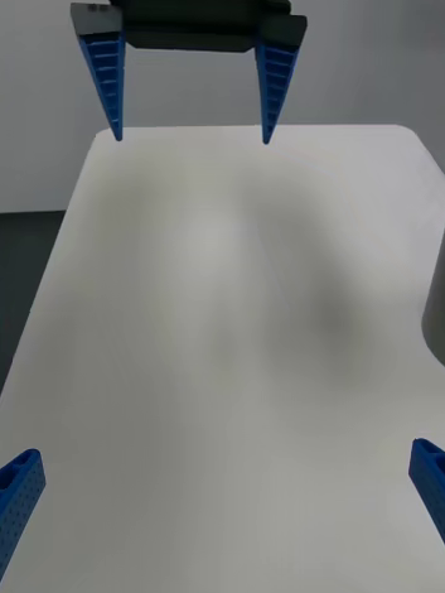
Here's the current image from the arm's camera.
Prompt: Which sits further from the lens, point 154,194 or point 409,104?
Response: In this photo, of point 409,104 and point 154,194, the more distant one is point 409,104.

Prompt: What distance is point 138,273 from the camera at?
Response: In this image, the depth of point 138,273 is roughly 63.6 cm.

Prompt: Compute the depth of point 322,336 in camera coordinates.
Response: Relative to the camera, point 322,336 sits at a depth of 55.8 cm.

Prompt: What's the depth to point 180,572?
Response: The camera is separated from point 180,572 by 37.4 cm.

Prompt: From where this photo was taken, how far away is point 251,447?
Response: From the lens, point 251,447 is about 45.6 cm away.

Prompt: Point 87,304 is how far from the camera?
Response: Point 87,304 appears at a camera distance of 59.1 cm.

